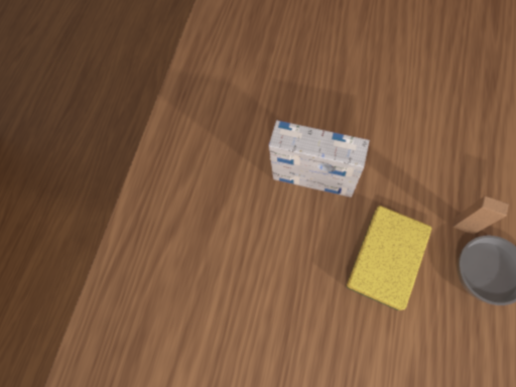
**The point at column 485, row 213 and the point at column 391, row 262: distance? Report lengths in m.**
About 0.12 m

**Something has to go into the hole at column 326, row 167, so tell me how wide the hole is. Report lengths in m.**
About 0.02 m

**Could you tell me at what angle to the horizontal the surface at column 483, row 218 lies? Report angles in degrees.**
About 90 degrees

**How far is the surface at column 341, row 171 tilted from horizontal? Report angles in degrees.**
About 90 degrees

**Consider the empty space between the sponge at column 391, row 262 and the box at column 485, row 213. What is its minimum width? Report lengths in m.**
About 0.04 m

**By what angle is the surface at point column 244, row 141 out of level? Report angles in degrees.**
About 0 degrees

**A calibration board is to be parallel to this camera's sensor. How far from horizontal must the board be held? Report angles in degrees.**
About 21 degrees

